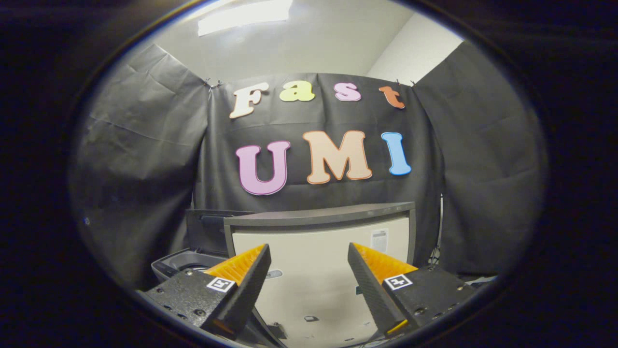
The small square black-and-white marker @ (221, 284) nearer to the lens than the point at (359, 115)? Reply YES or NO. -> YES.
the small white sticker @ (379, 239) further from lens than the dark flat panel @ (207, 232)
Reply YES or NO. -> NO.
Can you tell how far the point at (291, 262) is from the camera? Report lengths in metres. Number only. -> 0.241
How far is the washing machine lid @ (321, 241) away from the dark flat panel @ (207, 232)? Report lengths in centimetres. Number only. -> 51.5
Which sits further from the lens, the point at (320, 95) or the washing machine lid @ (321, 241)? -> point at (320, 95)
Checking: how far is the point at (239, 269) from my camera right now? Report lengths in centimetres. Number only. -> 8.9
